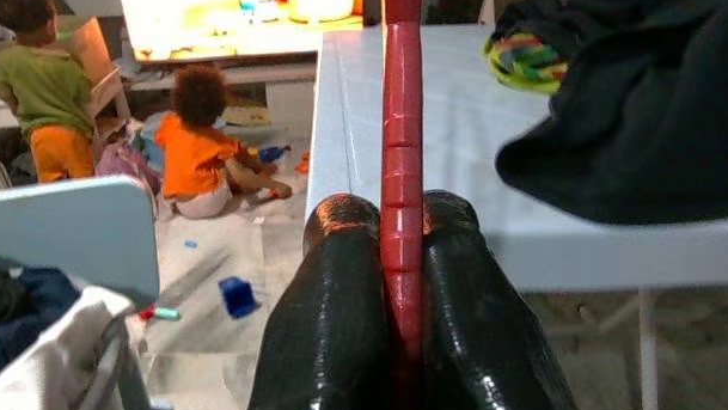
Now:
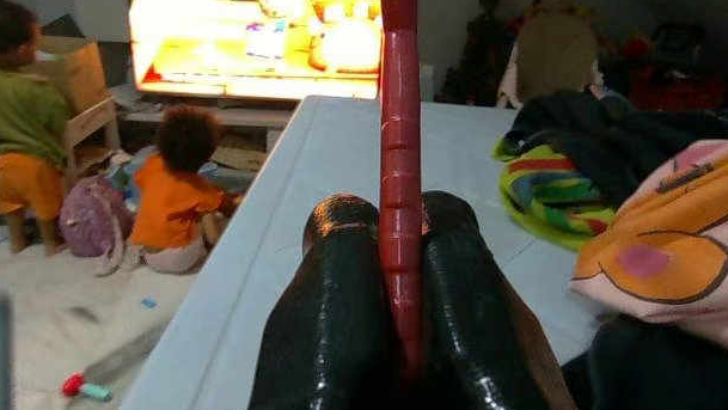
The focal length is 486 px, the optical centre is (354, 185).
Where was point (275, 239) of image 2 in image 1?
[349, 104]
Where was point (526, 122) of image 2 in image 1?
[505, 23]
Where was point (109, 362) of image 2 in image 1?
[171, 292]
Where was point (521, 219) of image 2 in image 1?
[507, 80]
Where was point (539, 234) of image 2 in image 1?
[521, 88]
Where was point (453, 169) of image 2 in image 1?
[455, 60]
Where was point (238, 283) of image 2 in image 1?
[338, 122]
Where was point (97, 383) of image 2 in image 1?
[166, 307]
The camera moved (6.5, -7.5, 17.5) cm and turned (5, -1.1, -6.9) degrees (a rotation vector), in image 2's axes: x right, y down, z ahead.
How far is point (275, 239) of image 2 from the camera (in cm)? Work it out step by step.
Match in image 1: (349, 104)
Lens distortion: small
With the camera's turn undone = (349, 104) rotated by (-5, 1.1, 6.9) degrees = (365, 148)
Parallax in y = 148 - 239 = -91 px
Pixels from centre = 148 - 185 = -37 px
Depth = (focal length * move down - pixels from centre * move ahead) / parallax = (486 * (-7.5) - (-37) * 17.5) / (-91) = (-3645 - (-647.5)) / (-91) = -2997.5 / (-91) = 32.9 cm
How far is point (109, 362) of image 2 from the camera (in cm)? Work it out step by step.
Match in image 1: (171, 292)
Lens distortion: small
With the camera's turn undone = (171, 292) rotated by (-5, 1.1, 6.9) degrees = (164, 314)
Parallax in x = 164 - 109 = 55 px
Pixels from centre = 164 - 354 = -190 px
Depth = (focal length * move right - pixels from centre * move ahead) / parallax = (486 * 6.5 - (-190) * 17.5) / 55 = (3159 - (-3325)) / 55 = 6484 / 55 = 117.9 cm
